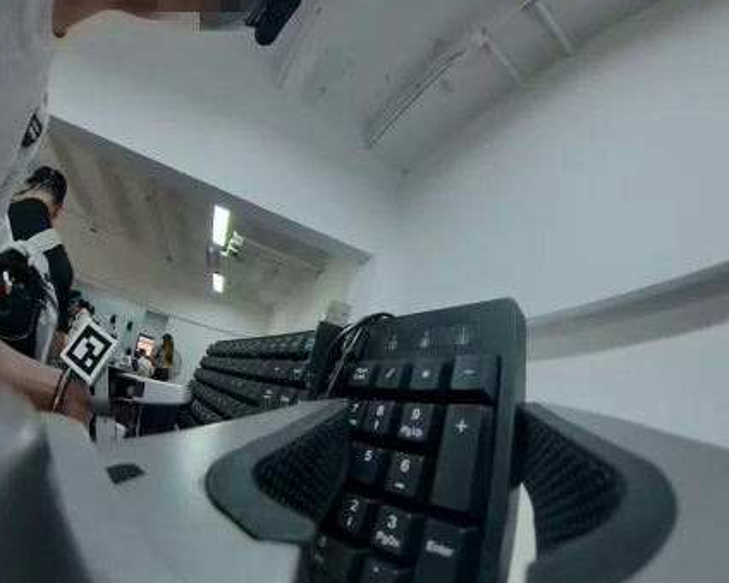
Work out how far the surface at (263, 403) is from the camera's viewpoint. Use cm. Tell me briefly.
Answer:
The surface at (263, 403) sits 13.6 cm from the camera.
is the camera less than 23 cm away from the surface at (356, 444)
Answer:
Yes.
What distance separates the surface at (539, 205) from the camera? Use cm. Tell me briefly.
Answer:
The surface at (539, 205) has a depth from the camera of 42.0 cm.
